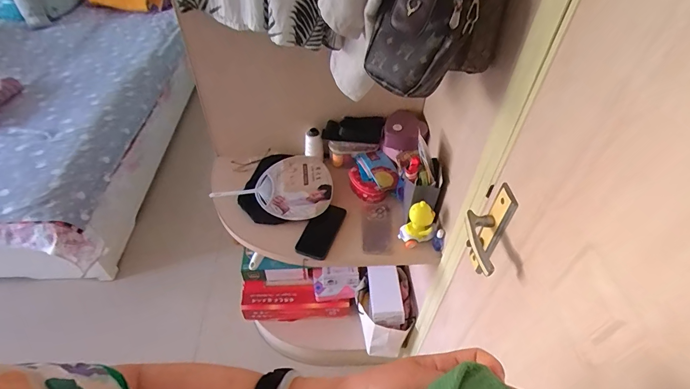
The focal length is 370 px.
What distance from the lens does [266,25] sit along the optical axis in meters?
0.702

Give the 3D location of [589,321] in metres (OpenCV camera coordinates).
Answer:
(0.272, 0.140, 0.409)

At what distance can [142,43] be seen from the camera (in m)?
1.786

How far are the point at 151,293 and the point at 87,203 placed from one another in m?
0.539

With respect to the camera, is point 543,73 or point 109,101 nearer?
point 543,73

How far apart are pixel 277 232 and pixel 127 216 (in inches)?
41.60

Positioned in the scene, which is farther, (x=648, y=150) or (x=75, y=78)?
(x=75, y=78)

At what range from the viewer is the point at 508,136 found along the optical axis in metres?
0.571

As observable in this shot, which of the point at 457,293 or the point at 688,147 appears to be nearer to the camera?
the point at 688,147

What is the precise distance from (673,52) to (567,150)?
0.470 ft

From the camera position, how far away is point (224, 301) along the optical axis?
1.697 metres

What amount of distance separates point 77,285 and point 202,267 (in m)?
0.498

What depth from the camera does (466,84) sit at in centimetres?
71.6

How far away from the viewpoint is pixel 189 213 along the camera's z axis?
179.3cm

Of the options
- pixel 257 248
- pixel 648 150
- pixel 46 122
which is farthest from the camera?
pixel 46 122

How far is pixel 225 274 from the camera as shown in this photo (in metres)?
1.703

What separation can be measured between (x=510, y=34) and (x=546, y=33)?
0.345 feet

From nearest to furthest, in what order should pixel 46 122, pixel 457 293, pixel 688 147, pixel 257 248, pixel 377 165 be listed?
pixel 688 147 < pixel 457 293 < pixel 257 248 < pixel 377 165 < pixel 46 122

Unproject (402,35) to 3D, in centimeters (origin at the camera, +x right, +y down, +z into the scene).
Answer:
(8.3, -23.1, 53.3)

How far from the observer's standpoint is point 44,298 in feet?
5.056

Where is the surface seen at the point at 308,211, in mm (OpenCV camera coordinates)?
(-91, 42, 905)

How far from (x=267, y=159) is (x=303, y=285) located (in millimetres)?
485

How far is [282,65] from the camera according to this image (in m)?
1.174
